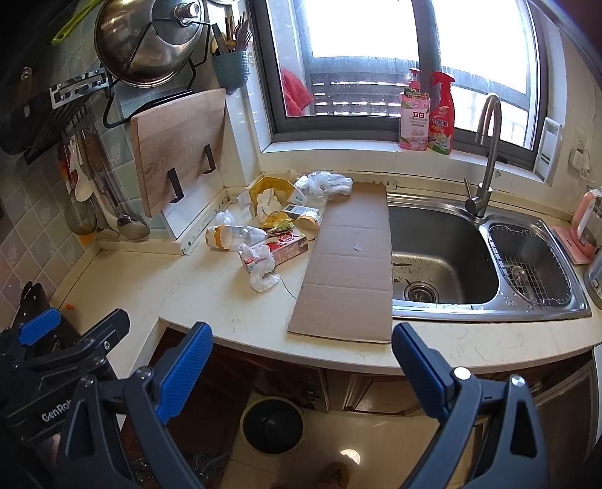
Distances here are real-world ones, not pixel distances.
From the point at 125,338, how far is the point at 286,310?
0.368 m

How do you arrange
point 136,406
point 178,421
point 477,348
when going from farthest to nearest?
point 178,421 → point 477,348 → point 136,406

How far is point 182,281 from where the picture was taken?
1.561 feet

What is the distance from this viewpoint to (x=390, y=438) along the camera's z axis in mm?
711

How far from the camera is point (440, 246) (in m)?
0.643

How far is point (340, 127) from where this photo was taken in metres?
0.718

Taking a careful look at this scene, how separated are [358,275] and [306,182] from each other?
315 millimetres

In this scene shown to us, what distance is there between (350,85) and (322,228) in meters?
0.539

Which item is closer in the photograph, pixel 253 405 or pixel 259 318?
pixel 259 318

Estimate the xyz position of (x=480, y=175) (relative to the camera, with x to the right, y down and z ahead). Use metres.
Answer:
(0.577, -0.267, 0.545)

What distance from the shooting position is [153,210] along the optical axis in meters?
0.413

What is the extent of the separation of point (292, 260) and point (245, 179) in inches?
13.85

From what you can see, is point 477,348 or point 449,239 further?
point 449,239

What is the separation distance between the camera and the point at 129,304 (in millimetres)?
444

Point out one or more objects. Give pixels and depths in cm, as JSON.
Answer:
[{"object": "steel sink", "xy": [444, 255], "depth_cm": 64.7}, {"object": "flat cardboard sheet", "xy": [349, 263], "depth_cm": 44.2}, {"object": "bottle", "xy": [231, 235], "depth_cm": 52.8}, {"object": "carton", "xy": [286, 246], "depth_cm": 46.0}]

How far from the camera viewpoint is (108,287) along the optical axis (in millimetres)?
497

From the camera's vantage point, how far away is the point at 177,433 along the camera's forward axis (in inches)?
17.49

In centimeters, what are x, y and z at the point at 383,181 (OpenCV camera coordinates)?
(25.4, -24.0, 66.1)
